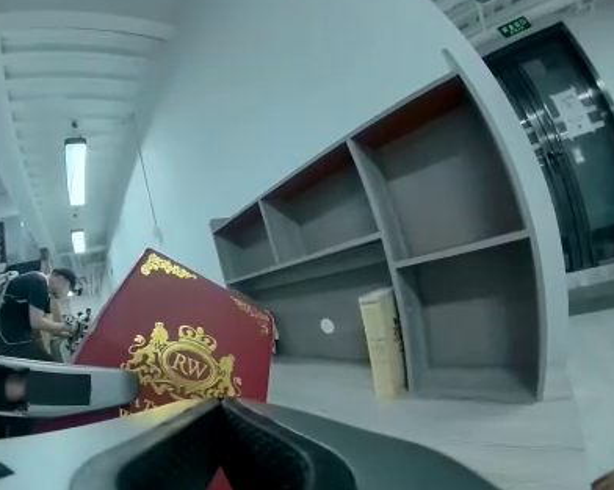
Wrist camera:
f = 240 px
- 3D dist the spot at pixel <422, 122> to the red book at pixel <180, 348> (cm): 61
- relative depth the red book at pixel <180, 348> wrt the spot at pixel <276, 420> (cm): 9
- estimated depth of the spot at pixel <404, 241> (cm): 57
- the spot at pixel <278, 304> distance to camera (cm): 88
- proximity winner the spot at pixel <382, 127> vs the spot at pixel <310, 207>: spot at pixel <382, 127>
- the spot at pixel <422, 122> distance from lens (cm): 51
